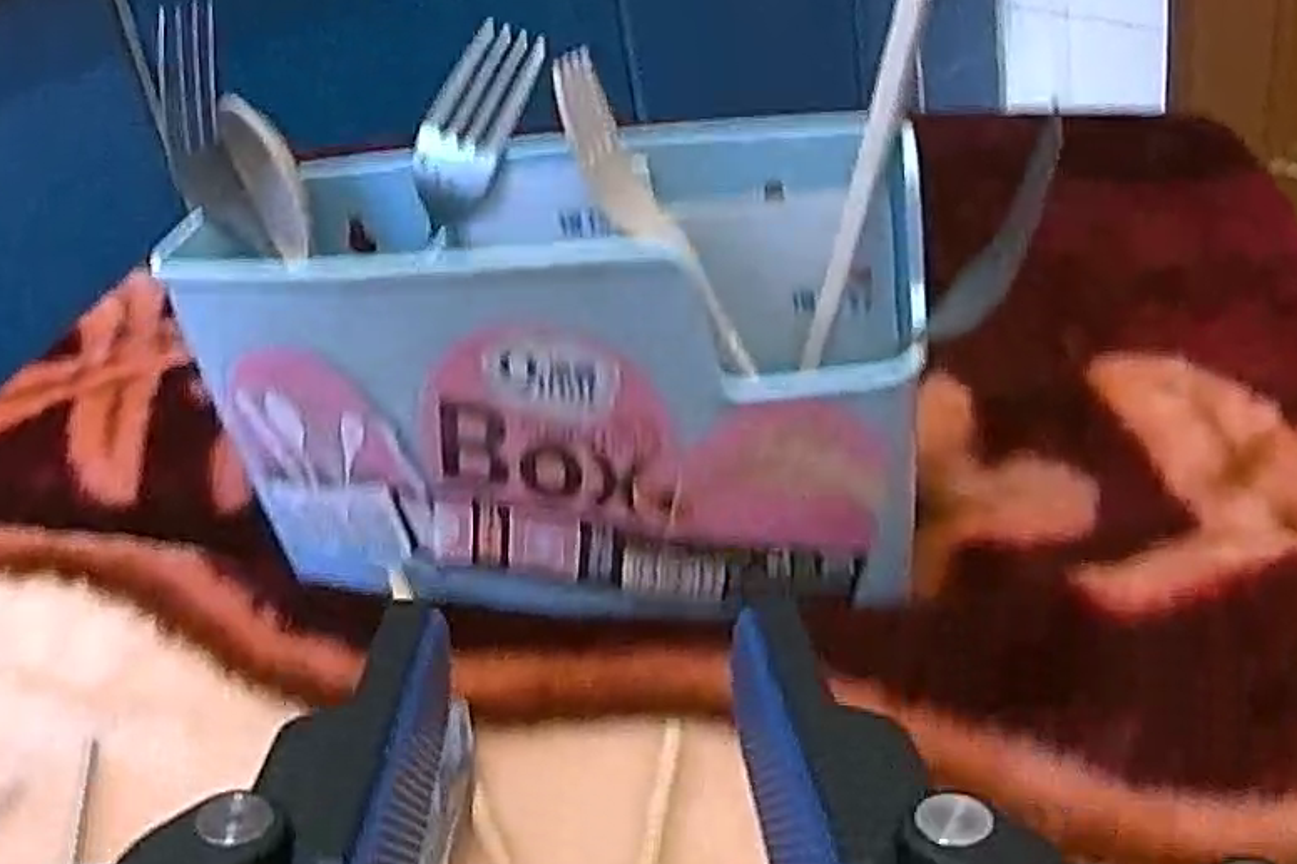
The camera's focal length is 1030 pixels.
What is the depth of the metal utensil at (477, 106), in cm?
28.8
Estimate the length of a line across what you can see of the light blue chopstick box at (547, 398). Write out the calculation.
Physical size ≈ 12.7 cm
Endpoints: (530, 138), (562, 614)
Size in the image = sqrt((562 - 530)^2 + (614 - 138)^2) = 477 px
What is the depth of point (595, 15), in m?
0.962
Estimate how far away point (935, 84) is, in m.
1.388
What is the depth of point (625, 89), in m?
1.019
